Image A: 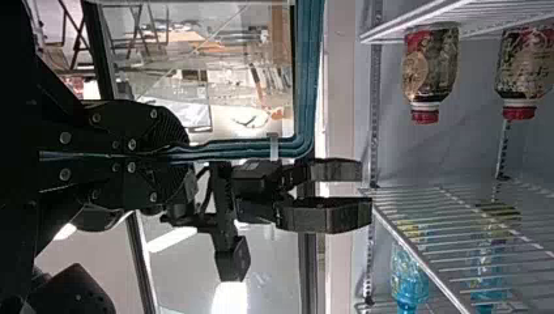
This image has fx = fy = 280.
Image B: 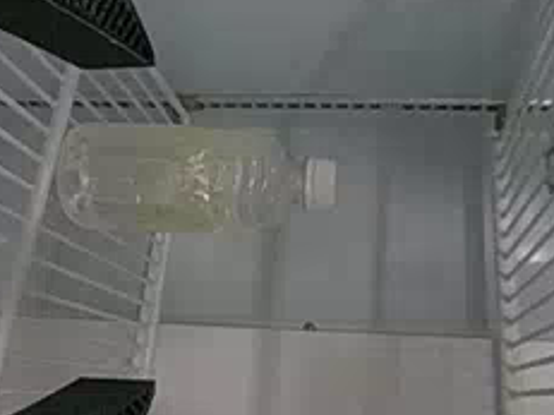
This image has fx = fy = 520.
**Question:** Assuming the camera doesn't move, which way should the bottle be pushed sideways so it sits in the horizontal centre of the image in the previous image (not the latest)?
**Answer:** left

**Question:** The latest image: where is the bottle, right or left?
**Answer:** left

